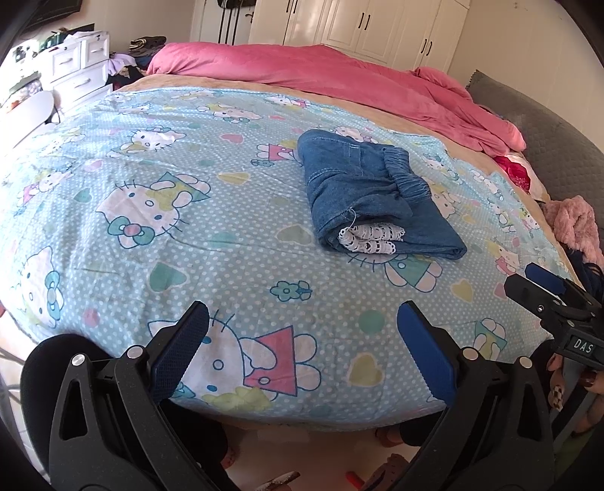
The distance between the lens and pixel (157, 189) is 205mm.
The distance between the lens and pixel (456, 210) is 323mm.
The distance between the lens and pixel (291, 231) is 211mm.
